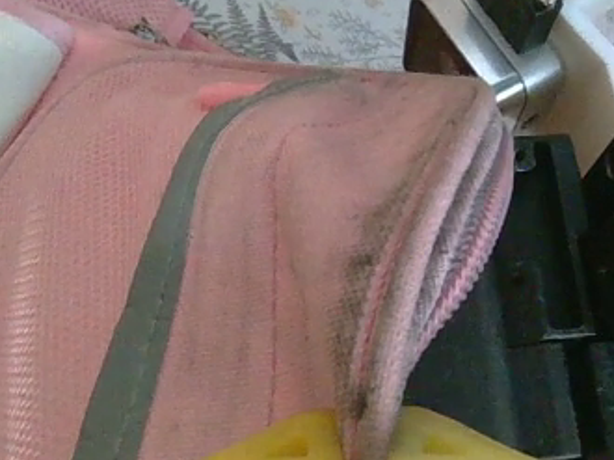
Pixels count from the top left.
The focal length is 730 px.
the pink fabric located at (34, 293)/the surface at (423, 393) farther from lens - the pink fabric located at (34, 293)
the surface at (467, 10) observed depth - 18.1cm
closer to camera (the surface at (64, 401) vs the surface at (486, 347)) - the surface at (486, 347)
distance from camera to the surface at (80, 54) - 25.4cm
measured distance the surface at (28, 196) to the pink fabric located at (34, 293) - 3.1cm
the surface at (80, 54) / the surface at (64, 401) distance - 12.6cm
